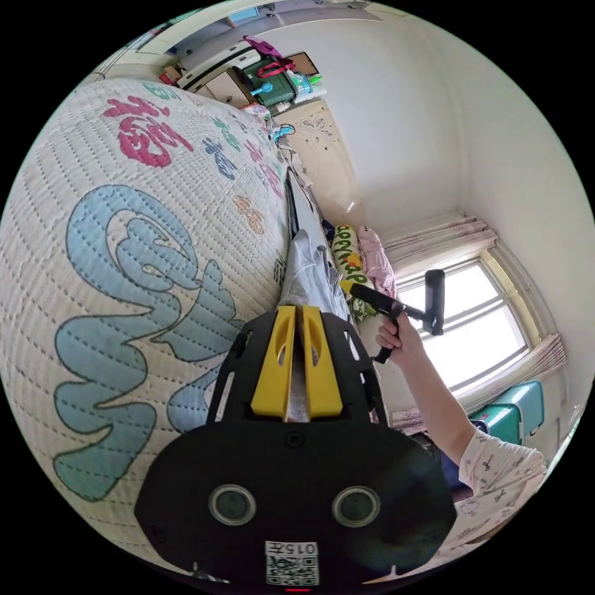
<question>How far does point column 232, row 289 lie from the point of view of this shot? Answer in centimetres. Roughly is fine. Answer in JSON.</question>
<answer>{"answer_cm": 23}</answer>
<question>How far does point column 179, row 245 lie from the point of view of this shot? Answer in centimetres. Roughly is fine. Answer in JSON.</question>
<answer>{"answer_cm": 17}</answer>
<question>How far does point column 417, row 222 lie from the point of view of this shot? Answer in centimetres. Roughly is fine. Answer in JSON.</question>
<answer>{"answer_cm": 308}</answer>
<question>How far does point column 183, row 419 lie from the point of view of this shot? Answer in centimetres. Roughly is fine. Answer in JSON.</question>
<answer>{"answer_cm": 11}</answer>
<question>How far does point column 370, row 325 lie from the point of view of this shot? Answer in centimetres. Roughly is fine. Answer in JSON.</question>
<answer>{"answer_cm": 277}</answer>
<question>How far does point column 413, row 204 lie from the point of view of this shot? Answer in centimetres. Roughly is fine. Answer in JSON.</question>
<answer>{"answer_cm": 277}</answer>
